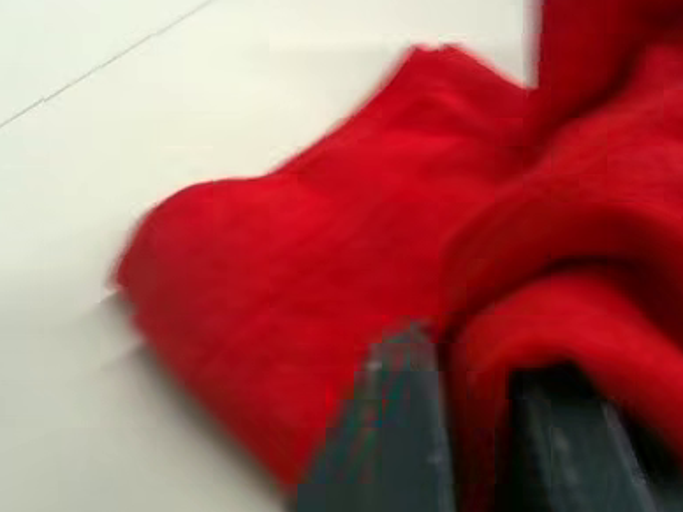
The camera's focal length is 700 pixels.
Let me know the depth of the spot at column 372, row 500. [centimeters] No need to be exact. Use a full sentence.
The spot at column 372, row 500 sits 6 cm from the camera.
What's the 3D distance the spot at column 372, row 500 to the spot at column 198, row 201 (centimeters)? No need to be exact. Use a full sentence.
The direct distance between the spot at column 372, row 500 and the spot at column 198, row 201 works out to 12 cm.
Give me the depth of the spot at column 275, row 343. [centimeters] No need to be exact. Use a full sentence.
The estimated depth of the spot at column 275, row 343 from the camera is 14 cm.
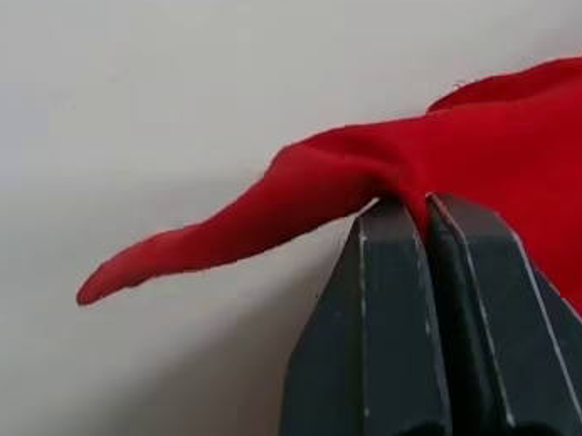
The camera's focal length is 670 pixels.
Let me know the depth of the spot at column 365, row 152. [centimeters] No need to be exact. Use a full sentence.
The spot at column 365, row 152 sits 9 cm from the camera.
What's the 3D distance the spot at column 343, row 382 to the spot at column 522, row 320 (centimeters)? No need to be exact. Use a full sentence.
The direct distance between the spot at column 343, row 382 and the spot at column 522, row 320 works out to 2 cm.
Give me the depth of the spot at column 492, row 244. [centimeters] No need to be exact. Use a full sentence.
The estimated depth of the spot at column 492, row 244 from the camera is 7 cm.
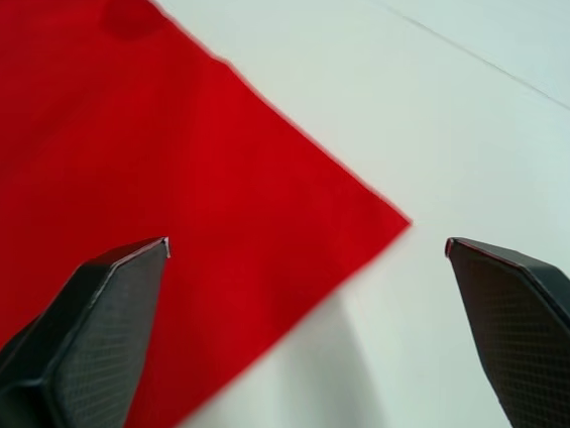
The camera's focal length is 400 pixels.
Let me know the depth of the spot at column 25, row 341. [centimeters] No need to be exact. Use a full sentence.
The spot at column 25, row 341 sits 6 cm from the camera.
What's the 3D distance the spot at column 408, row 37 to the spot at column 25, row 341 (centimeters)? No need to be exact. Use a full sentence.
The direct distance between the spot at column 408, row 37 and the spot at column 25, row 341 works out to 27 cm.
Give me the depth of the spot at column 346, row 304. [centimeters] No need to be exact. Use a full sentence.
The estimated depth of the spot at column 346, row 304 from the camera is 15 cm.
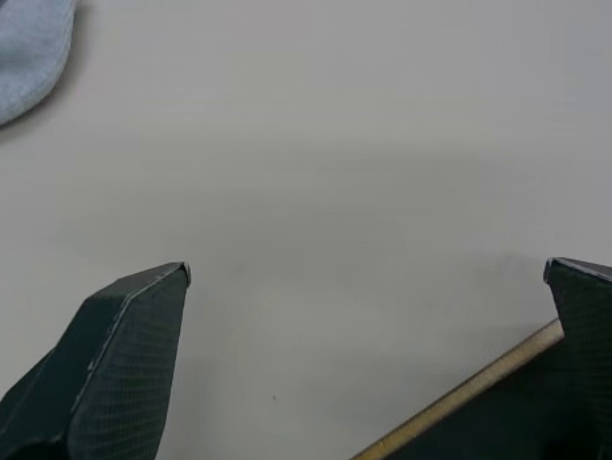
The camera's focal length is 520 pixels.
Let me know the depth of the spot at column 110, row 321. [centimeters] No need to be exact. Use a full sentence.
The spot at column 110, row 321 sits 7 cm from the camera.
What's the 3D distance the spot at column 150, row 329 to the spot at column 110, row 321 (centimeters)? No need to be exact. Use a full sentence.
The direct distance between the spot at column 150, row 329 and the spot at column 110, row 321 works out to 1 cm.
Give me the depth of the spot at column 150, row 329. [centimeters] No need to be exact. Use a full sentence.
The estimated depth of the spot at column 150, row 329 from the camera is 8 cm.
